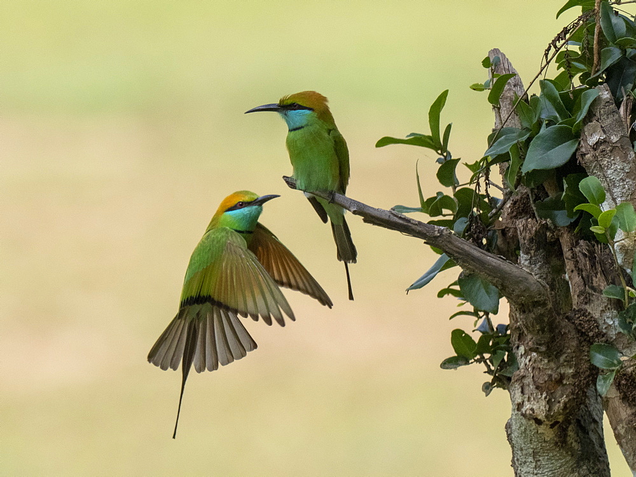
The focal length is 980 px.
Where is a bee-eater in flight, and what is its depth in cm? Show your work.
Pixel: (230, 289)
Opposite edges: (173, 438), (278, 196)
Size in the image = √((278 − 173)² + (438 − 196)²) = 264 px
Actual size ≈ 22.7 cm
Distance = focal length × actual size ÷ size in the image = 980 × 22.7 ÷ 264 = 84.3 cm
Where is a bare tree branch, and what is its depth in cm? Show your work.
Pixel: (451, 245)
Opposite edges: (285, 176), (546, 295)
Size in the image = √((546 − 285)² + (295 − 176)²) = 287 px
Actual size ≈ 19.3 cm
Distance = focal length × actual size ÷ size in the image = 980 × 19.3 ÷ 287 = 65.9 cm
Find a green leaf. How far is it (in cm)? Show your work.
Pixel: (550, 148)
Opposite edges: (521, 168), (573, 133)
Size in the image = √((573 − 521)² + (168 − 133)²) = 63 px
Actual size ≈ 4.3 cm
Distance = focal length × actual size ÷ size in the image = 980 × 4.3 ÷ 63 = 66.9 cm
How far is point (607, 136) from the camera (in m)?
0.687
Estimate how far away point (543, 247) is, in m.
0.731
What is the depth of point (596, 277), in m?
0.698
